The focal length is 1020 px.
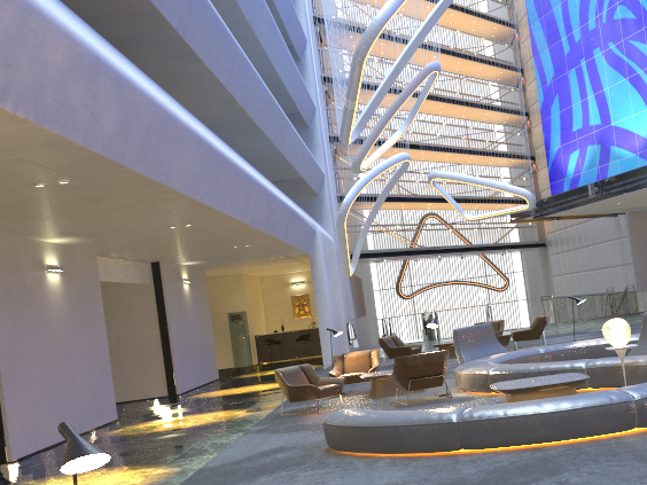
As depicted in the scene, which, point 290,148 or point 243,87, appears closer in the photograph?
point 243,87

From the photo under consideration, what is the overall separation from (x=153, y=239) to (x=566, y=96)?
74.3ft

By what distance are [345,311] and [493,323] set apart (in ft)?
40.9

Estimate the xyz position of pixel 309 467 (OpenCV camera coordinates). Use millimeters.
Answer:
(-149, 2346, 10546)

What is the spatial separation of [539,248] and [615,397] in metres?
49.5

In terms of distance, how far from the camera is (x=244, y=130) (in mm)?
27713

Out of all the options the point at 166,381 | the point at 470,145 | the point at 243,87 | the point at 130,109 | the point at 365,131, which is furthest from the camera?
the point at 470,145

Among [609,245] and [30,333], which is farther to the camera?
[609,245]

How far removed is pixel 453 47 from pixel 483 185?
17.8 meters

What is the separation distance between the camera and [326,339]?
1227 inches

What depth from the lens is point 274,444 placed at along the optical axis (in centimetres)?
1292

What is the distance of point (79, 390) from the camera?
18.6 m

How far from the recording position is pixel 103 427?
1940 cm

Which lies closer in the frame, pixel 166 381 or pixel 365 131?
pixel 166 381

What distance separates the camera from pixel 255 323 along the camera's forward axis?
3997cm

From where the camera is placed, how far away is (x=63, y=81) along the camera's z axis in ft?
29.6

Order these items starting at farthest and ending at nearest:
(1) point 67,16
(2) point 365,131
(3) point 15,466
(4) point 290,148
(2) point 365,131 > (4) point 290,148 > (3) point 15,466 > (1) point 67,16

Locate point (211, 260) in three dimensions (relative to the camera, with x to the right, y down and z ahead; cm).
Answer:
(-312, 53, 2886)

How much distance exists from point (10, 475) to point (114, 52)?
5927 millimetres

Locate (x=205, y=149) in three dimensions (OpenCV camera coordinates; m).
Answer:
(-1.65, -1.31, 14.65)

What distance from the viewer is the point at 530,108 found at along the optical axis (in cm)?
5872

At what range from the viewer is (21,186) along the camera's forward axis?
11849 mm

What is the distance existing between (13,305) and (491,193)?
41.1 meters
